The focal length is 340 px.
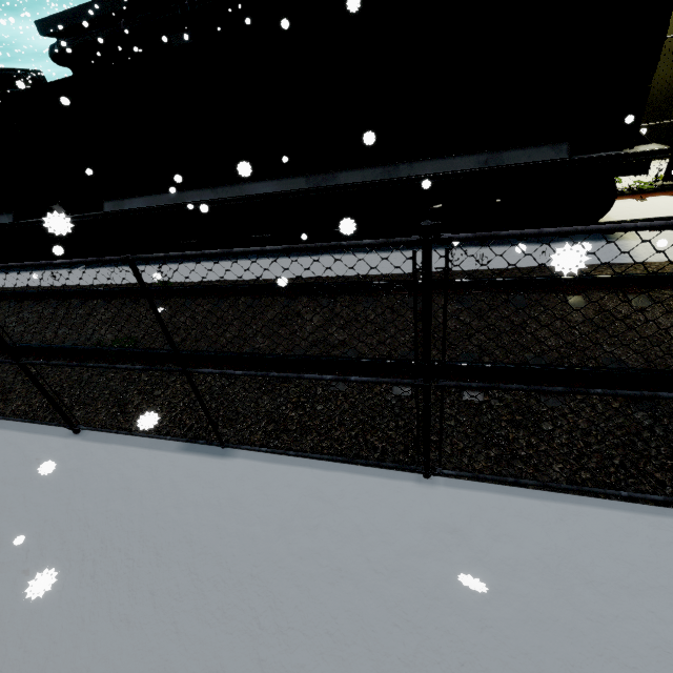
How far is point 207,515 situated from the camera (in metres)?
2.93

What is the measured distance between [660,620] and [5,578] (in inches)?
201

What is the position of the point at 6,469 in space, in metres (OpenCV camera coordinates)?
(-3.92, 1.58, 4.00)

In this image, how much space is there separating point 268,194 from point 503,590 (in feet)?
23.7

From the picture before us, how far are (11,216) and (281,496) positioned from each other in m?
11.8

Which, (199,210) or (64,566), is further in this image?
(199,210)

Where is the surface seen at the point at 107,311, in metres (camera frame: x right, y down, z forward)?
(-4.65, -0.50, 6.84)

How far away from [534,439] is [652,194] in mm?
8186

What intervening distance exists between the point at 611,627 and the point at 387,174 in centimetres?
654

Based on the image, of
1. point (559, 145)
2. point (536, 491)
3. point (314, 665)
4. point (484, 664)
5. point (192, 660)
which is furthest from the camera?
point (559, 145)

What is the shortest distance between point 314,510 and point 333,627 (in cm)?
79

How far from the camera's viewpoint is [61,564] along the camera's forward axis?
3.08 m

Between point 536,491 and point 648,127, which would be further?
point 648,127

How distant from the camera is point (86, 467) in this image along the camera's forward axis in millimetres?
3742

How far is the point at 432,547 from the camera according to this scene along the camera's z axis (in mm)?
2473

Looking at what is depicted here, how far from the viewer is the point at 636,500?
253 centimetres

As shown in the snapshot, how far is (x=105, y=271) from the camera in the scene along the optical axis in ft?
30.1

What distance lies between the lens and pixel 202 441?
11.7 feet

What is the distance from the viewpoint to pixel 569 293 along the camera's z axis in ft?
15.5

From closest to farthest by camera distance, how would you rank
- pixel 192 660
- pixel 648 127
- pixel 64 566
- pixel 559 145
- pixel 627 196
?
1. pixel 192 660
2. pixel 64 566
3. pixel 559 145
4. pixel 627 196
5. pixel 648 127

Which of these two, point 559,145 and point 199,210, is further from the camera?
point 199,210

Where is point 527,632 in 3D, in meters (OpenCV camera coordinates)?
(1.14, 1.77, 2.02)

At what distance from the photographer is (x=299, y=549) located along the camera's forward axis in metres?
2.60
